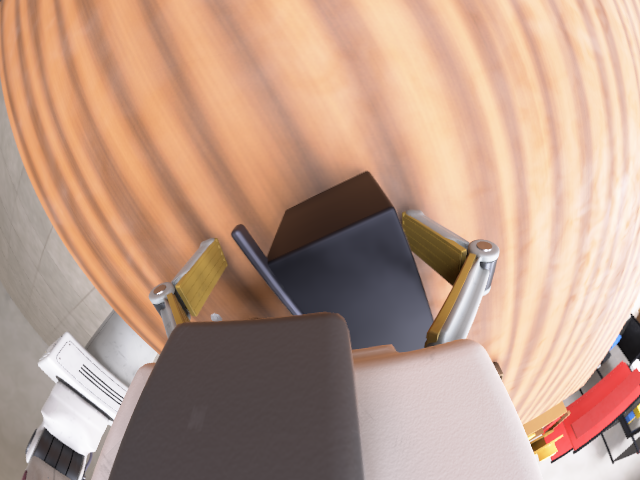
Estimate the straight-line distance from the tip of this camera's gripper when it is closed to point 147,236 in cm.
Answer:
14.0

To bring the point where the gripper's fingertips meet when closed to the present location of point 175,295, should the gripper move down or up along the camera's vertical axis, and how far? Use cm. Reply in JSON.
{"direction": "down", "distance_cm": 3.3}

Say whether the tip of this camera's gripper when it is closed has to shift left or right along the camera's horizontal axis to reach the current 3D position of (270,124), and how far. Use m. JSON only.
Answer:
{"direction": "left", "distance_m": 0.025}

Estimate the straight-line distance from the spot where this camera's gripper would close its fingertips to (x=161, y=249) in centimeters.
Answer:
12.9

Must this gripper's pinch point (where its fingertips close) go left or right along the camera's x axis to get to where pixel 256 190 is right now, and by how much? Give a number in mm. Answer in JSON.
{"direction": "left", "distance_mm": 37}

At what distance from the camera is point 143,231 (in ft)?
0.563

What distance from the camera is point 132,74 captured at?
0.112 m

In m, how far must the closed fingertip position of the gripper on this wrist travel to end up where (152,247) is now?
0.139

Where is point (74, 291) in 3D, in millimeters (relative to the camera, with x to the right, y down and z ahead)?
(-2168, 455, 1395)

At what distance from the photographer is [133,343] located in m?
0.428

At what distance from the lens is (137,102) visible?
123 millimetres

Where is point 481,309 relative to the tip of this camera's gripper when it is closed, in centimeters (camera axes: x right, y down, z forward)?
(16.3, 7.1, 3.0)

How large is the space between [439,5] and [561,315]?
1.252 feet

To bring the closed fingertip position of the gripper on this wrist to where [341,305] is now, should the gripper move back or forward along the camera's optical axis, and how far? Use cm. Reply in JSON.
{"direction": "back", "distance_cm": 6.0}

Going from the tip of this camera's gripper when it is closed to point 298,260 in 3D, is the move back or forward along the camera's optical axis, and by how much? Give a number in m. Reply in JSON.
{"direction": "back", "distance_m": 0.071}

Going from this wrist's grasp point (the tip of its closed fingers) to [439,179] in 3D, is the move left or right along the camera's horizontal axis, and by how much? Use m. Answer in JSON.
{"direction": "right", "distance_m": 0.082}

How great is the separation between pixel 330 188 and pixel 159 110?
12.9cm

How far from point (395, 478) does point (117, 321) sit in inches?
26.09

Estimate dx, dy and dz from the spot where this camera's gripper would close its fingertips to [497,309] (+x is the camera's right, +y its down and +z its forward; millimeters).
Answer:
(187, 74, 31)

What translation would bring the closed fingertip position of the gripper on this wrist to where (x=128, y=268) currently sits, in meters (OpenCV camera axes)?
(-0.183, 0.030, 0.019)
